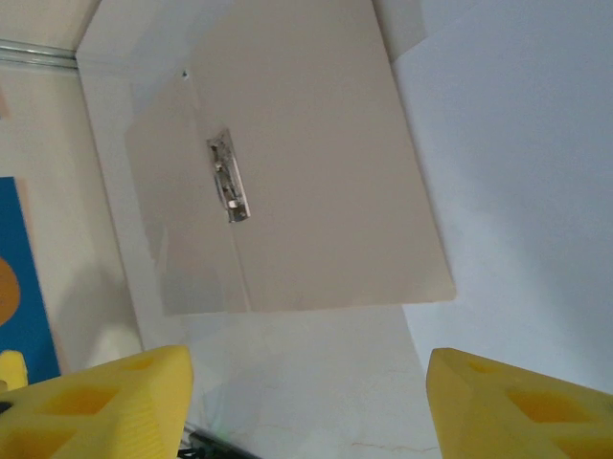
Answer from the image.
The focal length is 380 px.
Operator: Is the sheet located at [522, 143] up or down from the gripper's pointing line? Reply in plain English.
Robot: In the gripper's frame, the vertical direction toward the sheet located at [522, 143] is up.
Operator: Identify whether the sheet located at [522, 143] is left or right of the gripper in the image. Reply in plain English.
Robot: Relative to the gripper, the sheet located at [522, 143] is on the right.
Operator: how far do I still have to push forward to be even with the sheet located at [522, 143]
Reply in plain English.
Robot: The axial distance from the jaws to the sheet located at [522, 143] is 0.146 meters.
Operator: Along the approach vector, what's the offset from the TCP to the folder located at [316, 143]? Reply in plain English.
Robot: In the gripper's forward direction, the gap from the tips to the folder located at [316, 143] measures 0.253 meters.
